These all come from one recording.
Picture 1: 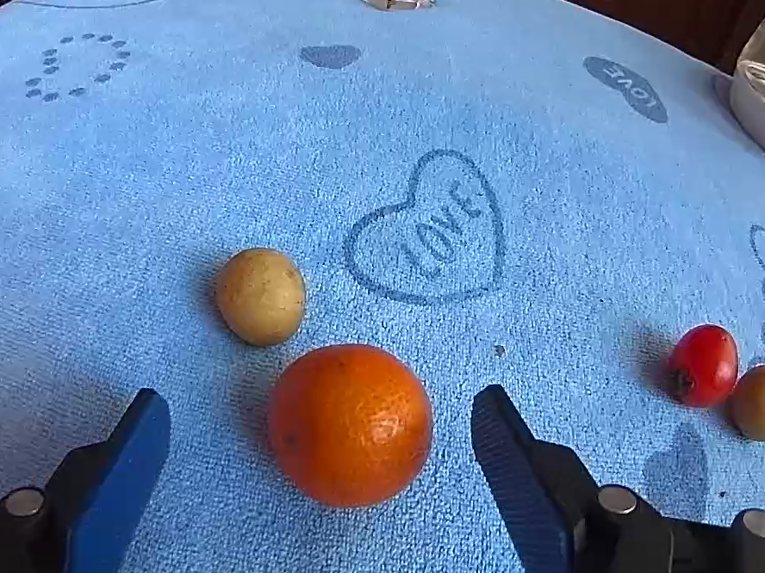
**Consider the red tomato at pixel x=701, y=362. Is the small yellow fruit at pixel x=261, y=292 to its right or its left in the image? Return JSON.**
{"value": "left"}

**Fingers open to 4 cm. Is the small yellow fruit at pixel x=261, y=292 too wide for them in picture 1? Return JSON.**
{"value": false}

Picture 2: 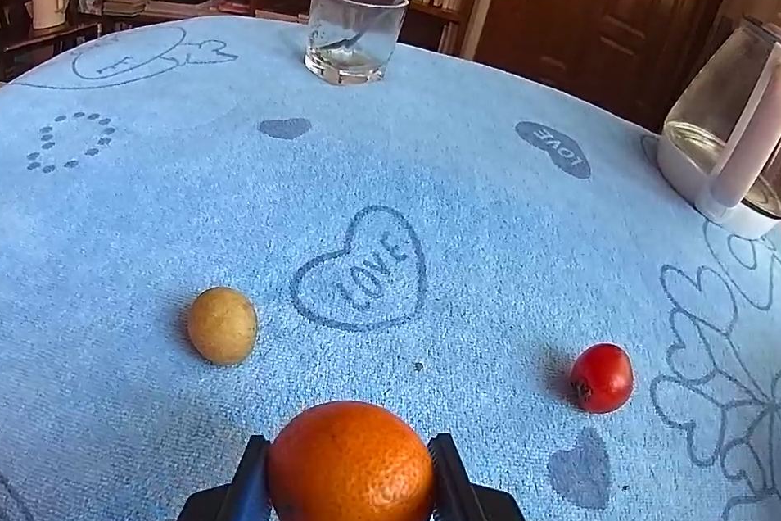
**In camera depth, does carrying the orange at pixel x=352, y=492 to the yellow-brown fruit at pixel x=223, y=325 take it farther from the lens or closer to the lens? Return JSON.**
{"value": "farther"}

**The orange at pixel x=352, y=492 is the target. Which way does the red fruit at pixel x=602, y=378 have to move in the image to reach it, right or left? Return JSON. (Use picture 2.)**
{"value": "left"}

